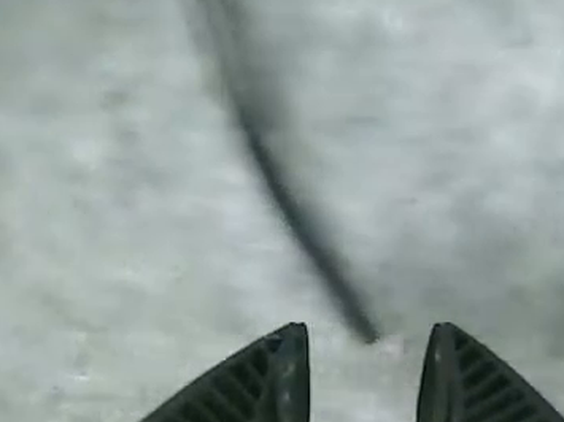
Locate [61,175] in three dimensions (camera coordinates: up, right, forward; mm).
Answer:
(6, -40, 138)

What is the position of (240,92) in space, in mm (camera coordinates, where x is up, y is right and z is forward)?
(21, -7, 131)

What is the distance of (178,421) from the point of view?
0.332 feet

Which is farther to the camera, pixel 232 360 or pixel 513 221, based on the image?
pixel 513 221

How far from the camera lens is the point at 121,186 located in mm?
138

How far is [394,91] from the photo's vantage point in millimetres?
129

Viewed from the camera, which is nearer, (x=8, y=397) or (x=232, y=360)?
(x=232, y=360)

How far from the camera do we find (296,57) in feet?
0.422

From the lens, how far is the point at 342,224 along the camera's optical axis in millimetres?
137

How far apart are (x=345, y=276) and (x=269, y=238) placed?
1.7 centimetres

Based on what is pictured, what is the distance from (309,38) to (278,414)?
0.212ft

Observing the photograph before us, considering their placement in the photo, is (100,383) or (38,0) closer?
(38,0)

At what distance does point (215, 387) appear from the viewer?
109 mm

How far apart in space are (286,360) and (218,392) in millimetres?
13

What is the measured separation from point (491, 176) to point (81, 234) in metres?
0.078

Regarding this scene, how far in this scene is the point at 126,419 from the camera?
153mm

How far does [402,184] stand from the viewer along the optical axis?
0.441ft
